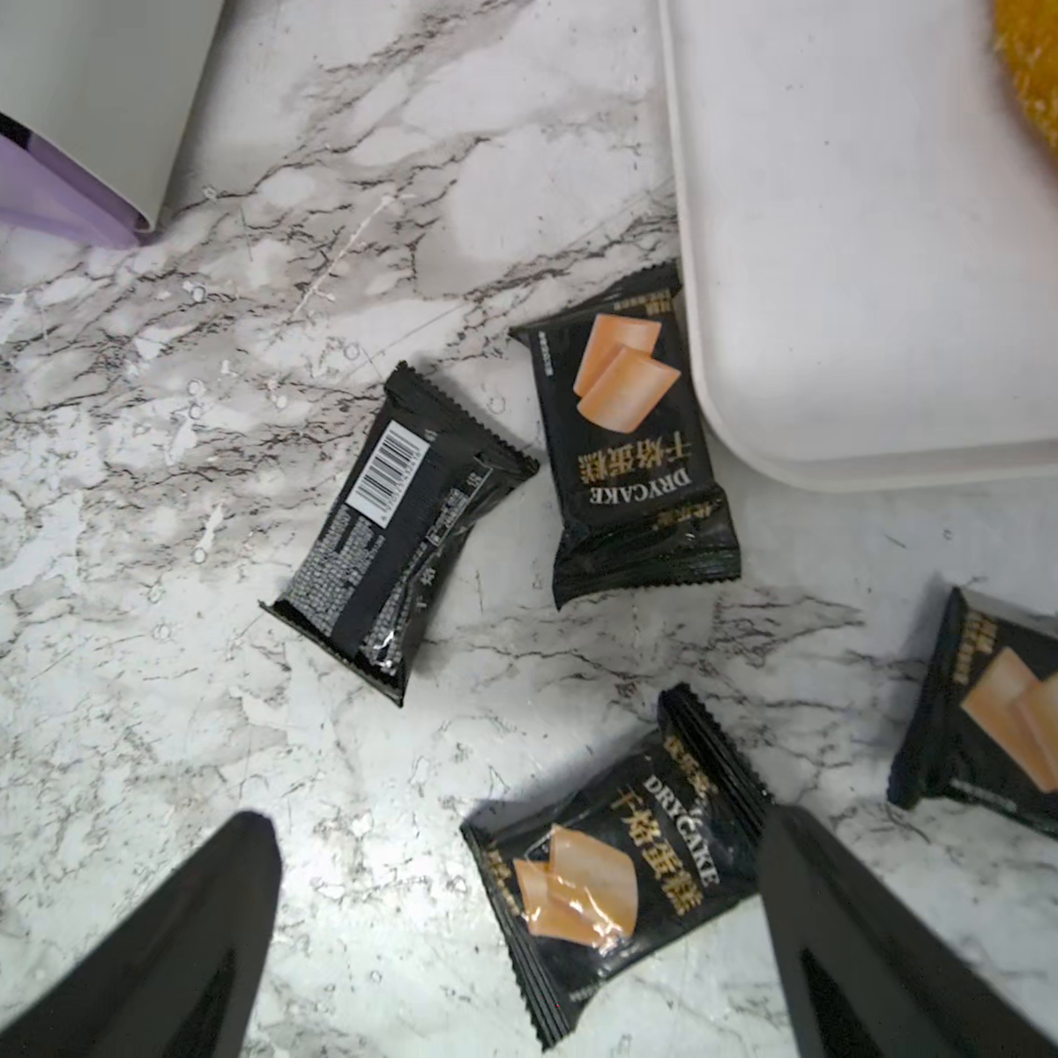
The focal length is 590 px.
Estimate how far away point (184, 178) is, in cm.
22.5
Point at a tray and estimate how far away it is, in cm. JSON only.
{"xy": [838, 273], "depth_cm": 17.5}
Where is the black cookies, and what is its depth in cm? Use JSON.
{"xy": [417, 532], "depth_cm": 17.6}
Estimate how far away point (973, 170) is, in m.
0.17
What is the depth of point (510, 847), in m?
0.16
